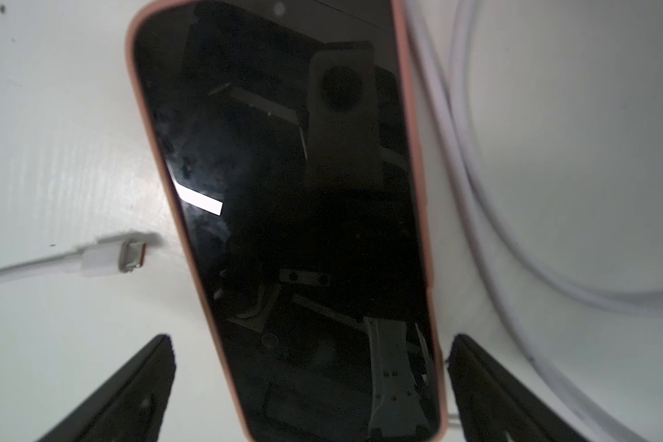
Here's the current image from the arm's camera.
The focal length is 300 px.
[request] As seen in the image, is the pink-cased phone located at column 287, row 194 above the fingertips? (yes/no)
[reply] Yes.
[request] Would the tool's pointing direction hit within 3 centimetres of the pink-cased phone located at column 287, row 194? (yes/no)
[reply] No.
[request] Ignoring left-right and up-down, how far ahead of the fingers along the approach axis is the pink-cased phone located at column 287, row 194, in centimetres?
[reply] Looks like 1.5 centimetres.
